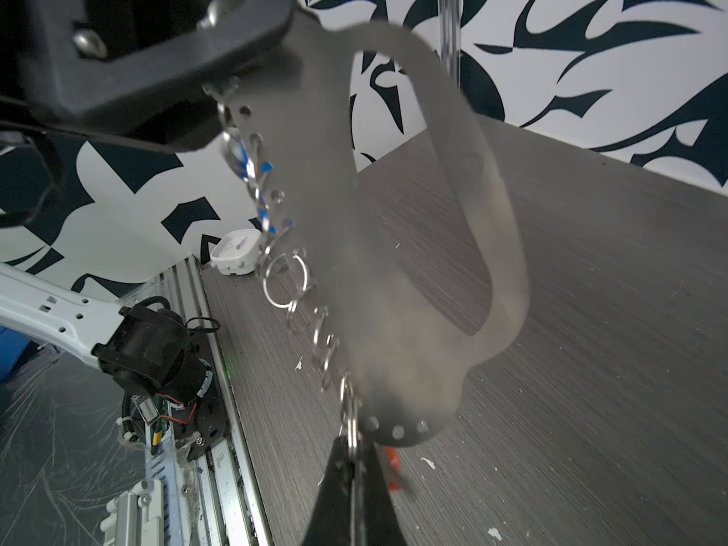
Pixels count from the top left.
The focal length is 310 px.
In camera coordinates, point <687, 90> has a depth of 45.1cm.
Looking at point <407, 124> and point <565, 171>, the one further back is point <407, 124>.
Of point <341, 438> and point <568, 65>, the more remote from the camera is point <568, 65>.
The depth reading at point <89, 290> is 59.4cm.
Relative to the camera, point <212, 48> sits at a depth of 9.0cm.
